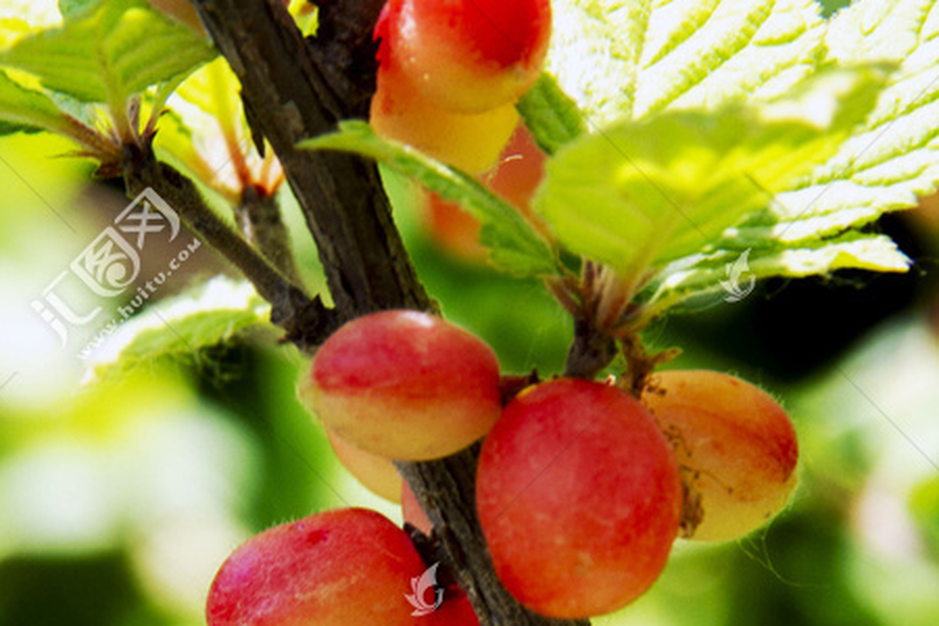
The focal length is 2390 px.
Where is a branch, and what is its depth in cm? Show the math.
Position in the image: (230, 247)
Endpoints: (128, 149), (324, 336)
Apparent size = √((324 - 128)² + (336 - 149)²) = 271 px
Actual size ≈ 1.6 cm
Distance = focal length · actual size / apparent size = 2390 · 1.6 / 271 = 14.1 cm
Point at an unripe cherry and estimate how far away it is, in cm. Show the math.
Position in the image: (576, 497)
Endpoints: (568, 380), (587, 616)
Apparent size = √((587 - 568)² + (616 - 380)²) = 237 px
Actual size ≈ 1.3 cm
Distance = focal length · actual size / apparent size = 2390 · 1.3 / 237 = 13.1 cm
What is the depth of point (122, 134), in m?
0.14
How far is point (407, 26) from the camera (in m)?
0.13
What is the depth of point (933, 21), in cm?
13.9
